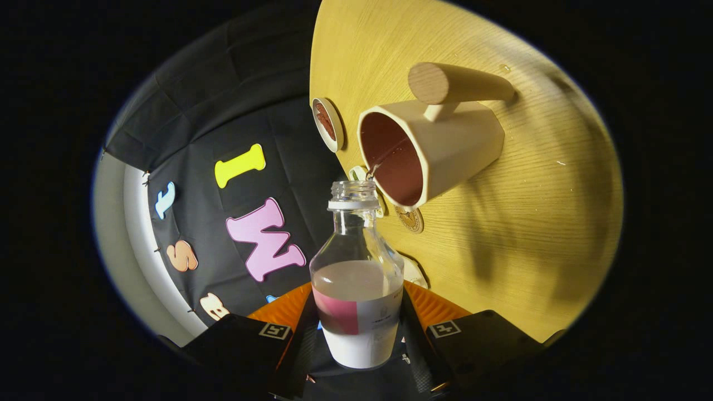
Q1. Compared with the bottle seen at <357, 279>, is the thick wooden handle seen at <457, 83> closer to the camera? Write 1 for yes and 0 for no.
A1. 1

Q2. From the camera, how far is the spot at <441, 256>? Tell me briefly.
A2. 37.0 centimeters from the camera.

Q3. Compute the norm of the vector from the bottle seen at <357, 279> to the spot at <313, 141>. Tell me briefly.
A3. About 82.2 centimeters, straight-line.

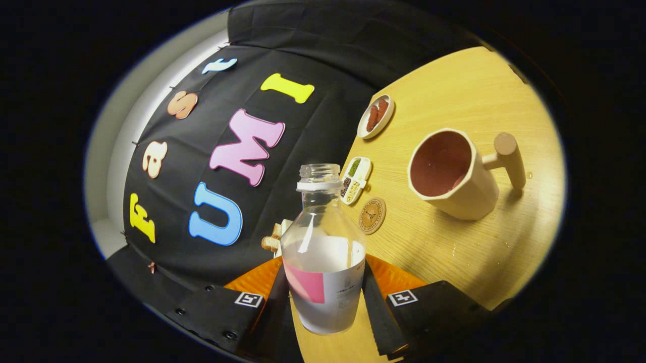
Q4. Compared with the coaster seen at <372, 216>, is the cup seen at <451, 174> closer to the camera? Write 1 for yes and 0 for no.
A4. 1

Q5. From the camera, how far is the spot at <267, 275>? Tell me briefly.
A5. 10.1 centimeters from the camera.

Q6. Compute the norm of the vector from the bottle seen at <323, 252> to the coaster seen at <372, 216>. Tell me briefly.
A6. About 33.8 centimeters, straight-line.

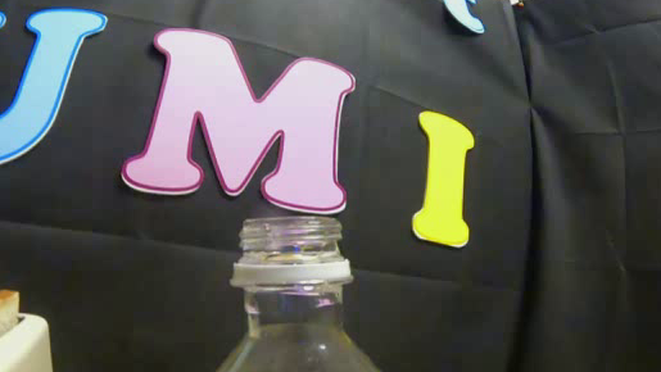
Q7. Compared with the spot at <191, 89>, is the spot at <399, 289> closer to the camera? Write 1 for yes and 0 for no.
A7. 0

Q8. From the camera, how far is the spot at <403, 22>? Tell me briefly.
A8. 86.4 centimeters from the camera.

Q9. Compute the norm of the vector from the spot at <191, 89> to the spot at <371, 227>. Tell me briefly.
A9. About 37.5 centimeters, straight-line.

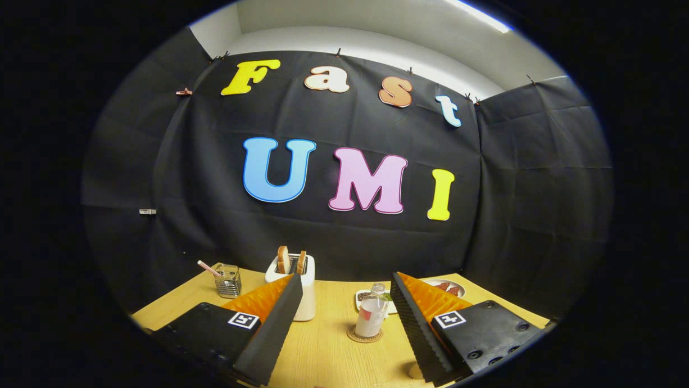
Q10. Compared with the spot at <493, 154>, is the white toaster seen at <308, 294> closer to the camera? Write 1 for yes and 0 for no.
A10. 1

Q11. From the camera, how far is the round cork coaster seen at <364, 335>? Tell me briefly.
A11. 31.6 centimeters from the camera.

Q12. Compute the norm of the vector from the round cork coaster seen at <364, 335> to the white toaster seen at <308, 294>. Tell me briefly.
A12. About 18.9 centimeters, straight-line.

